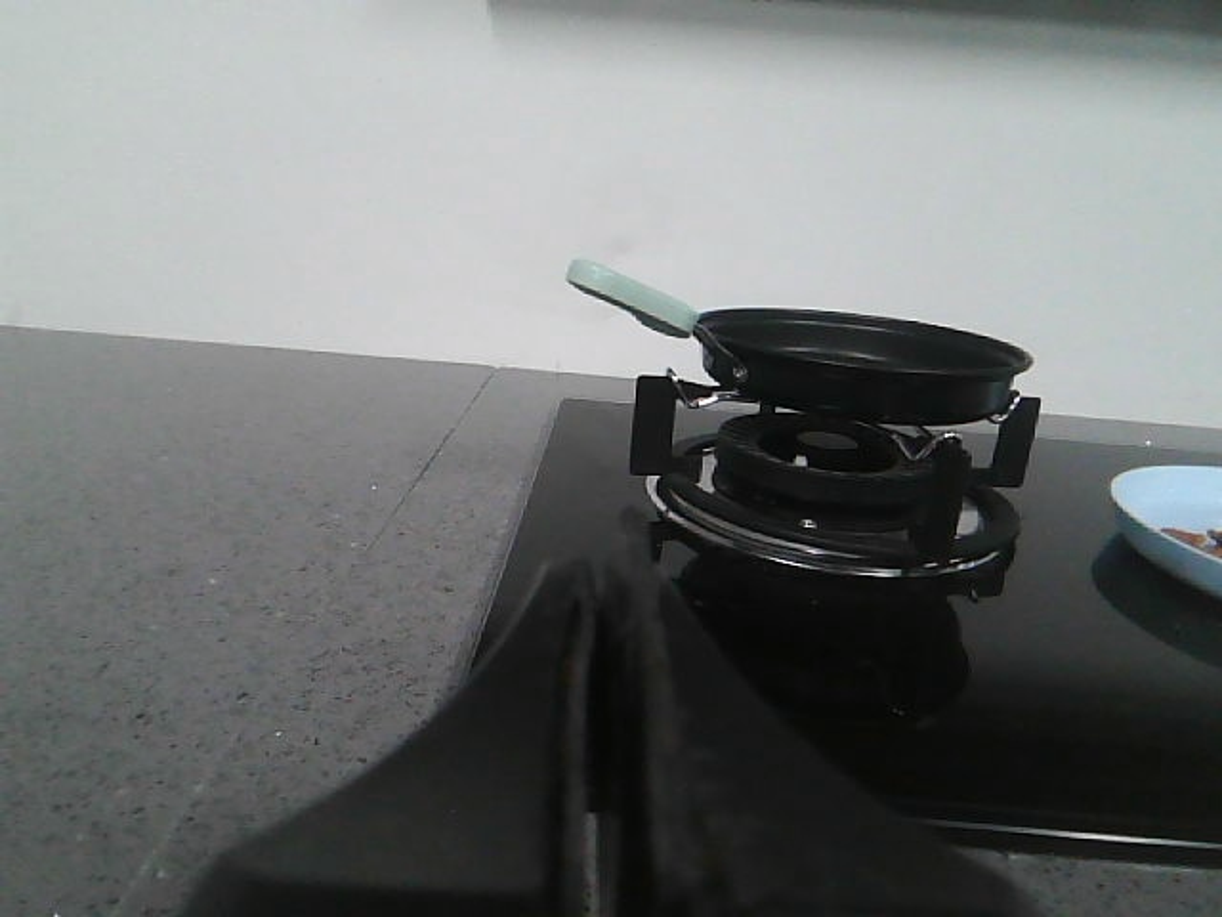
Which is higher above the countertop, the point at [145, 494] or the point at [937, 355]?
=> The point at [937, 355]
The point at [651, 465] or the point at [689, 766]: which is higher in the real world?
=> The point at [689, 766]
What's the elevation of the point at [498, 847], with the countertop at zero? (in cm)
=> 12.9 centimetres
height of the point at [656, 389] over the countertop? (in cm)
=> 6.4 centimetres
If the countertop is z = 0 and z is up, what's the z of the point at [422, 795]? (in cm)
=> 12.6 centimetres
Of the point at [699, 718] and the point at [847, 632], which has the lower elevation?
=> The point at [847, 632]
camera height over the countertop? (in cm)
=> 17.1 centimetres
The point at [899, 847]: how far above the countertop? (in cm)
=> 12.9 centimetres
